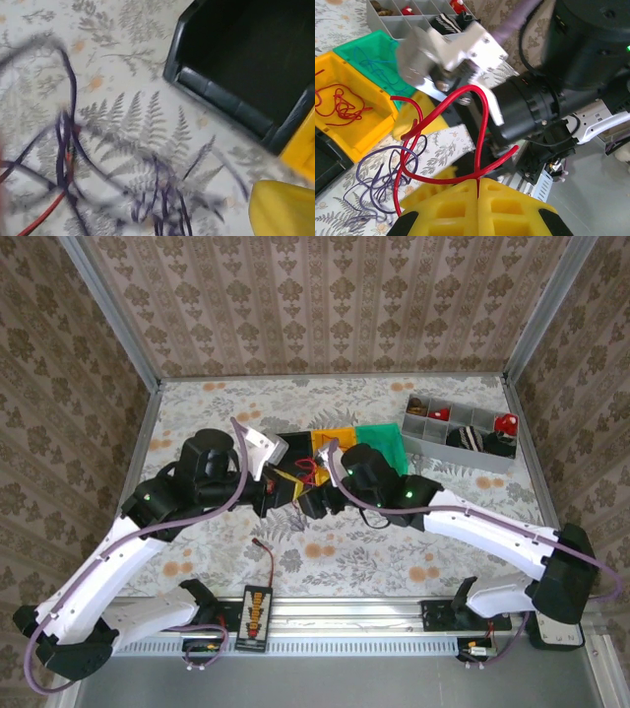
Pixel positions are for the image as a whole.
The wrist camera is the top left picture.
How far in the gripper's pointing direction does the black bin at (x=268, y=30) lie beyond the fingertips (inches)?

9.6 in

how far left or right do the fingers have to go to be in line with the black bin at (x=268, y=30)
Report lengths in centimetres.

Right 15.2 cm

